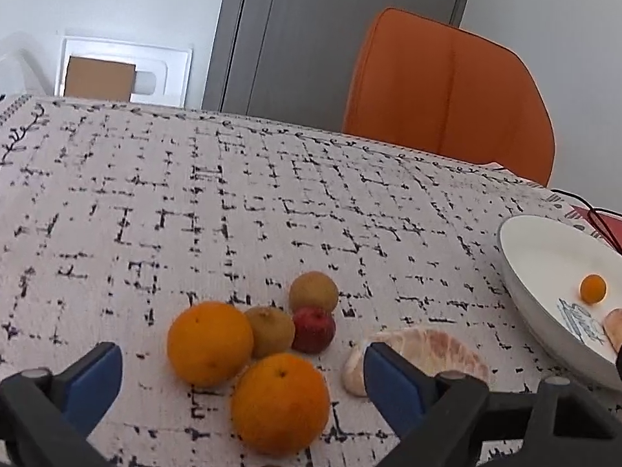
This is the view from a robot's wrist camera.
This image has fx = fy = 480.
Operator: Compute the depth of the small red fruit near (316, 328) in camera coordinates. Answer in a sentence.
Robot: The distance between the lens and the small red fruit near (316, 328) is 238 millimeters.
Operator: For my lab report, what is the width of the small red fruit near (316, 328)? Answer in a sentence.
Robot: The small red fruit near (316, 328) is approximately 21 millimeters in width.
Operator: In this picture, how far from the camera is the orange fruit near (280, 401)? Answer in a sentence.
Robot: The scene depth at the orange fruit near (280, 401) is 177 millimeters.
